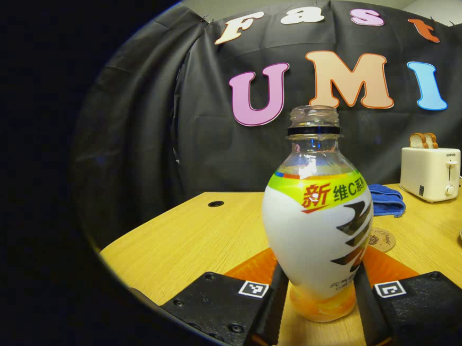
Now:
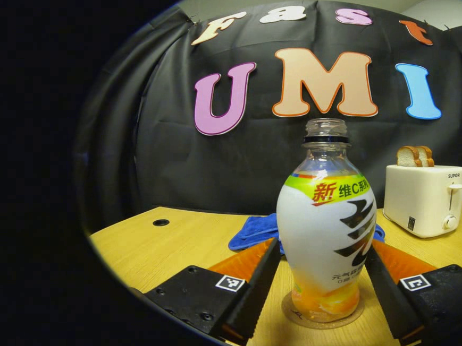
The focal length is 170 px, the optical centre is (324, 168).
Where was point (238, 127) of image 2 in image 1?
[278, 118]
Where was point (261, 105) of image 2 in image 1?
[298, 100]
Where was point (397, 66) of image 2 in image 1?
[409, 64]
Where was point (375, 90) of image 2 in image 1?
[391, 86]
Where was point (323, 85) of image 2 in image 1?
[349, 83]
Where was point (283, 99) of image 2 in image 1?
[317, 95]
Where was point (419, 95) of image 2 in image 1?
[428, 89]
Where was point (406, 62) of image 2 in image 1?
[417, 60]
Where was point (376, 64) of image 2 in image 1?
[391, 63]
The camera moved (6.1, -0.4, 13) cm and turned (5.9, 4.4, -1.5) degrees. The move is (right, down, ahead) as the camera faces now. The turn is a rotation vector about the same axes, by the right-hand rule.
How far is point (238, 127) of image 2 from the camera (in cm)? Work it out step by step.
Match in image 1: (278, 118)
Lens distortion: too large to triangulate
Depth ≈ 49.4 cm
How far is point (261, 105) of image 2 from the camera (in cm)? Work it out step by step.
Match in image 1: (298, 100)
Lens distortion: too large to triangulate
Depth ≈ 49.6 cm
